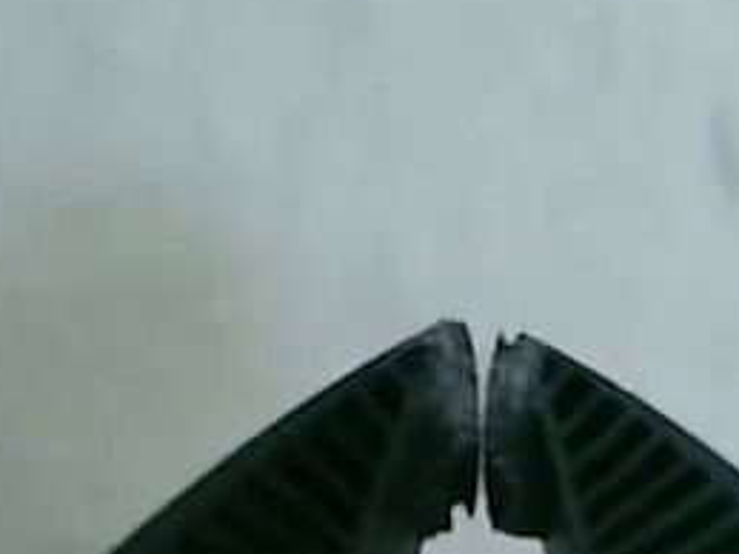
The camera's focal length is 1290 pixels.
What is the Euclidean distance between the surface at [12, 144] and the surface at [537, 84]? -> 7.0 cm
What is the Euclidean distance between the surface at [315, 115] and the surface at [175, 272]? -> 2.8 cm
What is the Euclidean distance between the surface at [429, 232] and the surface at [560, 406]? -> 5.9 cm
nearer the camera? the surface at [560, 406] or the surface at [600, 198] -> The surface at [560, 406]
